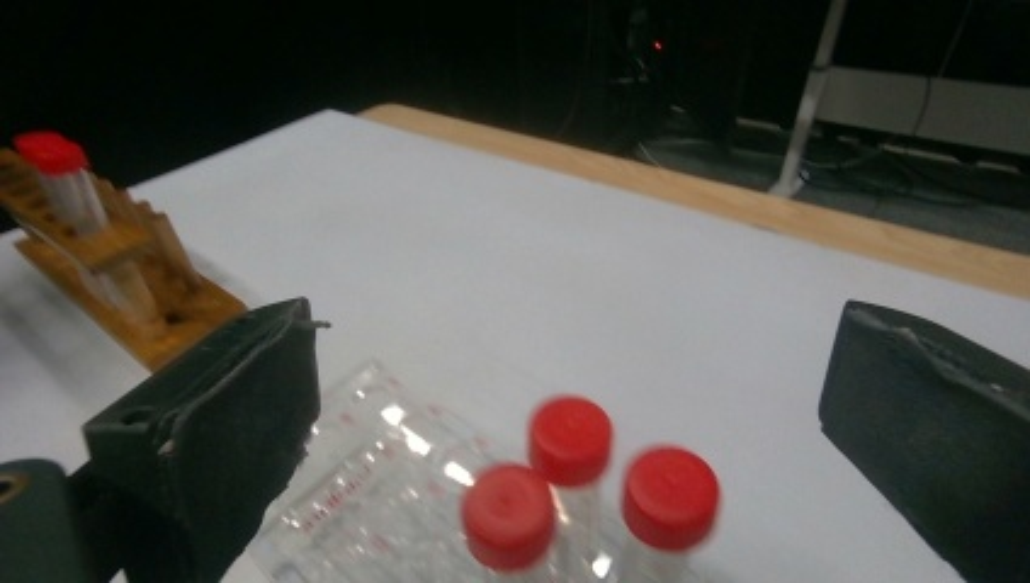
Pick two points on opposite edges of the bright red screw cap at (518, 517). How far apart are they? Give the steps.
Physical size ~ 1.9 cm
Edges: (462, 517), (552, 517)
Size in pixels = 552 - 462 = 90 px
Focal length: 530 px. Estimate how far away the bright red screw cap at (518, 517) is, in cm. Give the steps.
Depth = focal length * physical size / size in pixels = 530 * 1.9 / 90 = 11.2 cm
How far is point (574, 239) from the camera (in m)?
0.422
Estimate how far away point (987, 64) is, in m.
1.455
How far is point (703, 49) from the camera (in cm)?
179.5
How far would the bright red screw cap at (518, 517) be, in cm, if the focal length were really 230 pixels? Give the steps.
Depth = focal length * physical size / size in pixels = 230 * 1.9 / 90 = 4.9 cm
